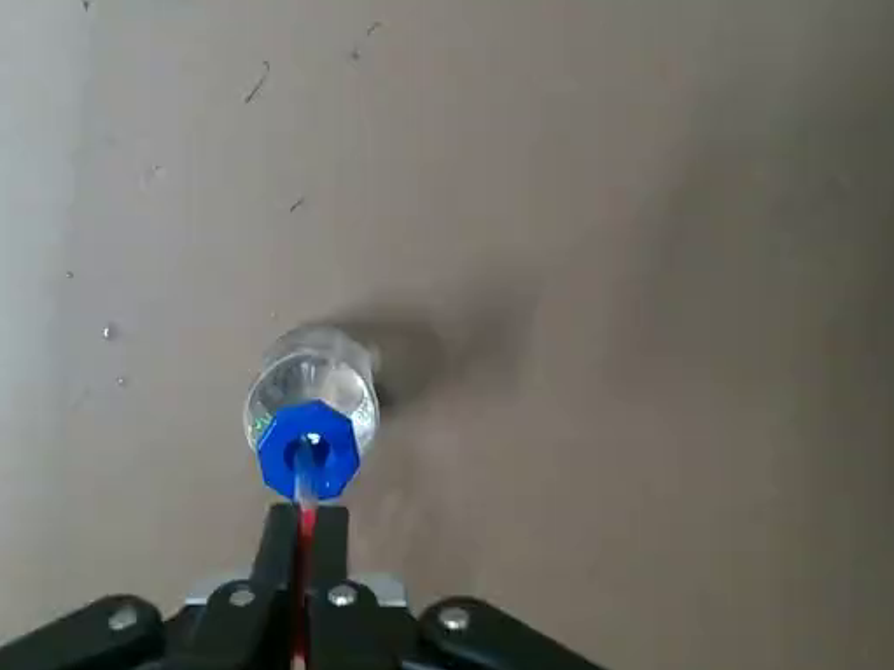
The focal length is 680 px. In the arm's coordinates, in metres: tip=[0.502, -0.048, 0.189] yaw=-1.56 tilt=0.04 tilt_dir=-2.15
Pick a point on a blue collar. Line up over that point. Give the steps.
Blue collar: at (308, 450)
Spot straight below the gripper: (316, 427)
Gap right in the picture ≈ -0.003 m
Gap up in the picture ≈ -0.009 m
Picture right, in the arm's axes = (cos(yaw), sin(yaw)) = (cos(-1.56), sin(-1.56)) = (0.011, -1.000)
Picture up, in the arm's axes = (-sin(yaw), cos(yaw)) = (1.000, 0.011)
Move = gap right × picture right + gap up × picture up = -0.003 × (0.011, -1.000) + (-0.009) × (1.000, 0.011) = (-0.009, 0.003) m
Goal = tip + move = (0.502, -0.048) + (-0.009, 0.003) = (0.493, -0.045) m
Distance to move = √((-0.009)² + 0.003²) = 0.009 m
Lined up to begin with (within 0.02 m)? 0.009 < 0.02, so yes
